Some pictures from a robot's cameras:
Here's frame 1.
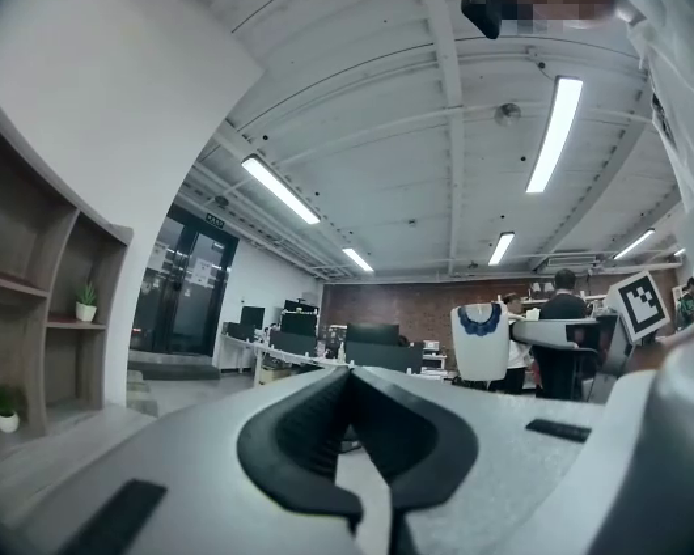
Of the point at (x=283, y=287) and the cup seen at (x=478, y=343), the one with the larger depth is the point at (x=283, y=287).
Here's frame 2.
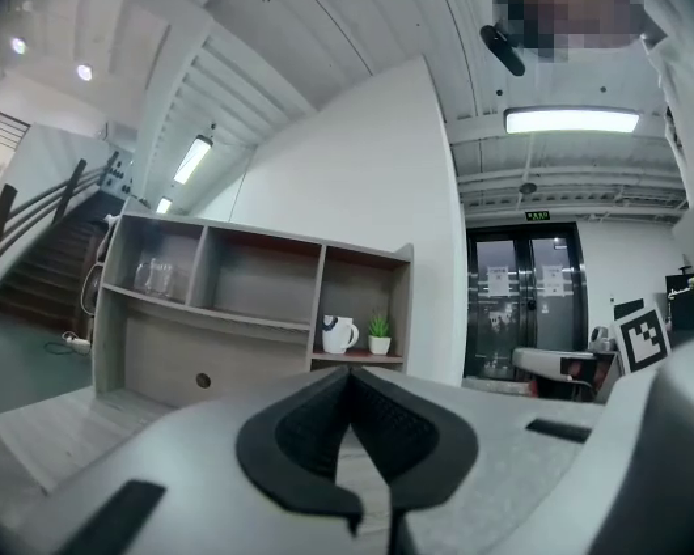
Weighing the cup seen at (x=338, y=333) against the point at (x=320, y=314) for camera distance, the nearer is the cup seen at (x=338, y=333).
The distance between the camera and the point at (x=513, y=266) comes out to 2.51 m.
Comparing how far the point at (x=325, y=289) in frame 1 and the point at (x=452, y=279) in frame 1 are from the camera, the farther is the point at (x=325, y=289) in frame 1.
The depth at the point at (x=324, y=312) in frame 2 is 0.60 m.
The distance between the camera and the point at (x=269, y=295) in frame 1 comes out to 4.34 m.
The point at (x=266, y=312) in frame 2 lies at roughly 0.57 m from the camera.
